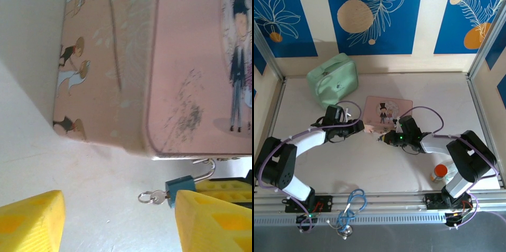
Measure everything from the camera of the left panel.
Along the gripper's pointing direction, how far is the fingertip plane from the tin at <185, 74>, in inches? 1.5in along the approach axis.
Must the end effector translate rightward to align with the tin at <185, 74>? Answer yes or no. yes
